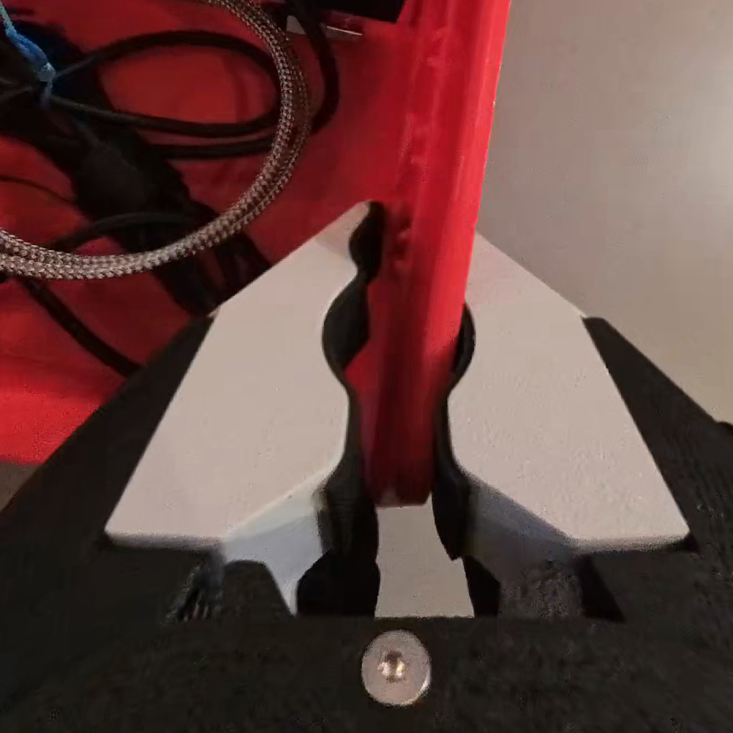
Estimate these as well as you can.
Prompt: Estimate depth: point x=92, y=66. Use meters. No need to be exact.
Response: 0.18

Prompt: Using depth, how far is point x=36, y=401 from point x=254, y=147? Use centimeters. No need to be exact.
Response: 9

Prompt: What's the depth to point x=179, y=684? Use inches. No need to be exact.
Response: 2

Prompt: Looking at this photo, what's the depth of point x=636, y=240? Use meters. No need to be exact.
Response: 0.20

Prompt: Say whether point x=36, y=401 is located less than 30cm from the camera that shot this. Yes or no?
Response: yes

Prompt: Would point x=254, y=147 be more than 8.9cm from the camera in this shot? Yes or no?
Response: yes

